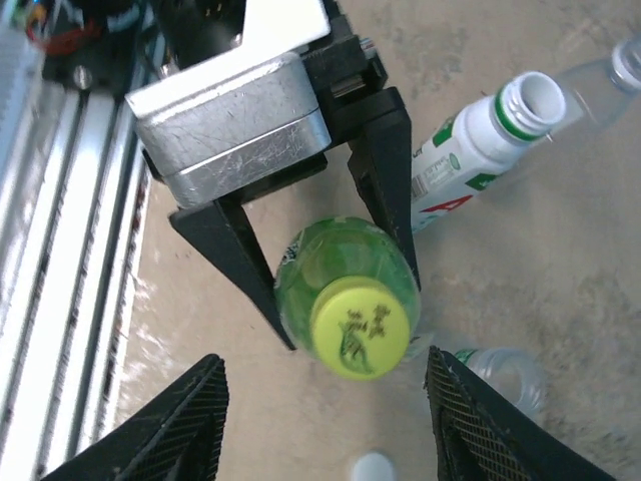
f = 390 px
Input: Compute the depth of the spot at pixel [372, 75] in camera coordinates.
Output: Estimated at 15.4 centimeters.
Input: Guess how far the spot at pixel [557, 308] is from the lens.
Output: I'd estimate 43.4 centimeters.
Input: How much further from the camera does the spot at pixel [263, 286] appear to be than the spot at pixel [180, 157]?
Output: 7.5 centimeters.
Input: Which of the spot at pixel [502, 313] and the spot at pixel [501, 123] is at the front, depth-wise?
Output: The spot at pixel [501, 123].
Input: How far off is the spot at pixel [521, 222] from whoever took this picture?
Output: The depth is 45.2 centimeters.
